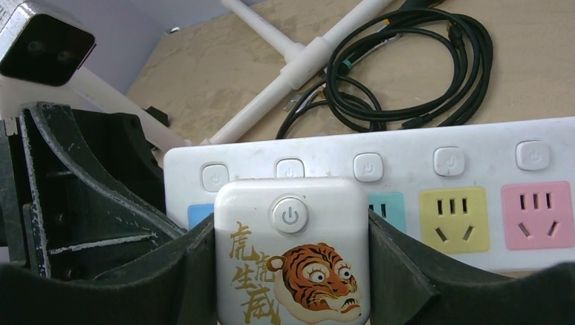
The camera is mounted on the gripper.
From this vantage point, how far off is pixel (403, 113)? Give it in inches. 11.5 inches.
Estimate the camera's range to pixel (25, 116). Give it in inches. 6.3 inches.
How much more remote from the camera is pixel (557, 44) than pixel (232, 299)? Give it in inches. 6.2 inches.
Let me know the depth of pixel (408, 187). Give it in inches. 6.5 inches.
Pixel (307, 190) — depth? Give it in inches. 4.5 inches.
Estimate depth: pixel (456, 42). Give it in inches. 12.4 inches.
